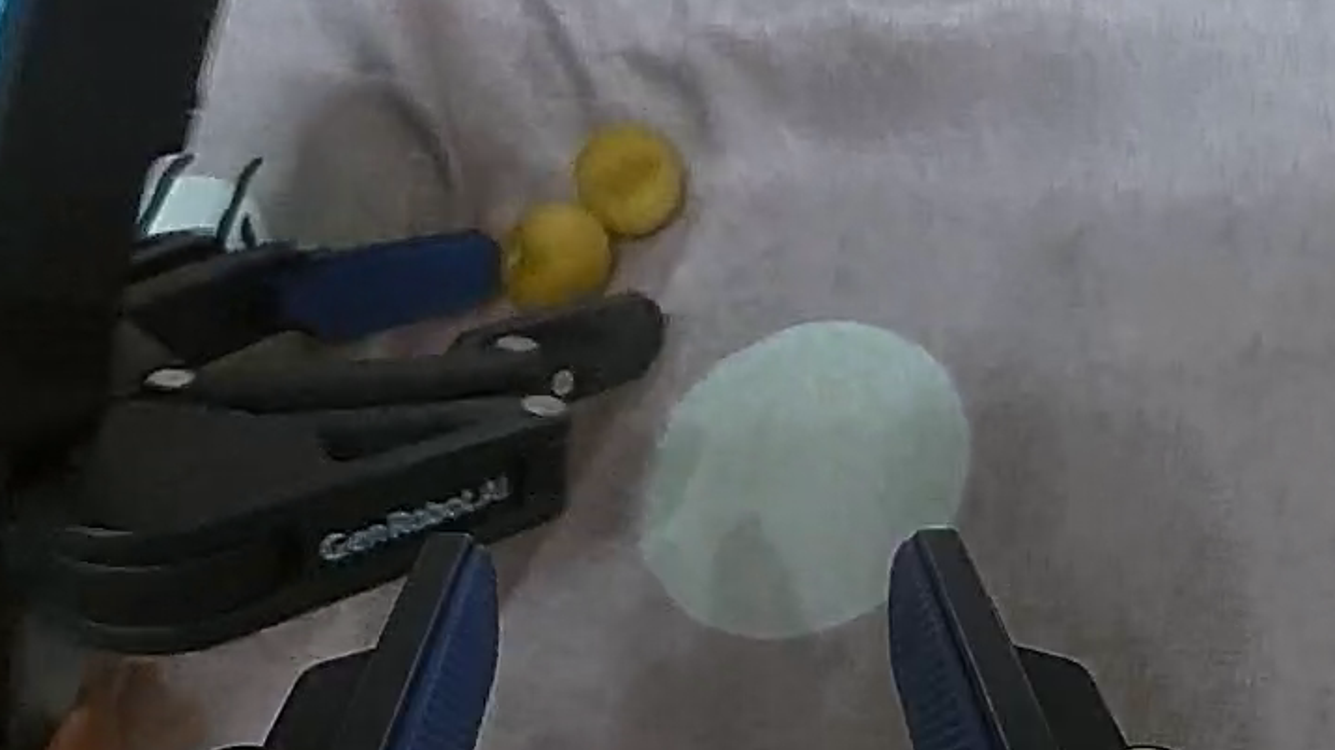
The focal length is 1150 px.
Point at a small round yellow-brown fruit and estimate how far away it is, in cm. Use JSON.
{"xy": [630, 176], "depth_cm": 27.0}
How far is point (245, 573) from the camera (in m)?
0.13
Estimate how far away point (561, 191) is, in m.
0.29
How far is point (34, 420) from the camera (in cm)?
12.1
